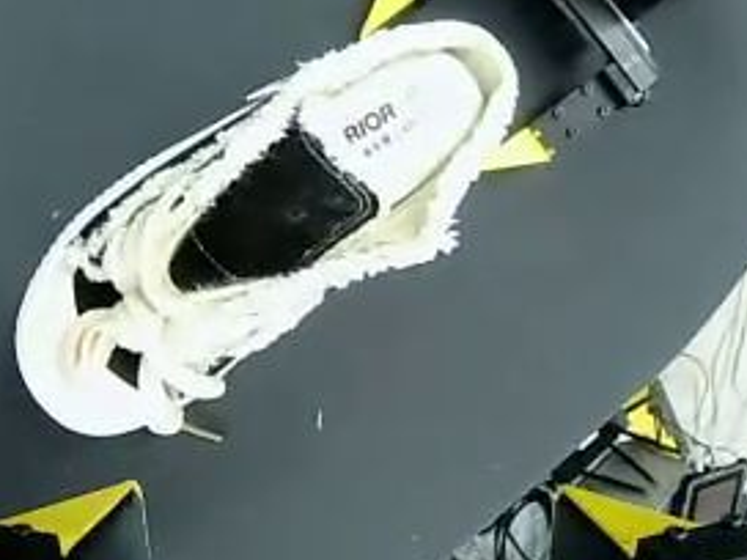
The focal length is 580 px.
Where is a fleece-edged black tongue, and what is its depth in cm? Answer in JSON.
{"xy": [295, 207], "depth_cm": 18.8}
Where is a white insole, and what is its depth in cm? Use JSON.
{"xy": [391, 127], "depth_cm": 26.0}
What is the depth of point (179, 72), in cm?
26.4
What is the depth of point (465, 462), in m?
0.31
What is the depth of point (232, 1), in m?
0.27
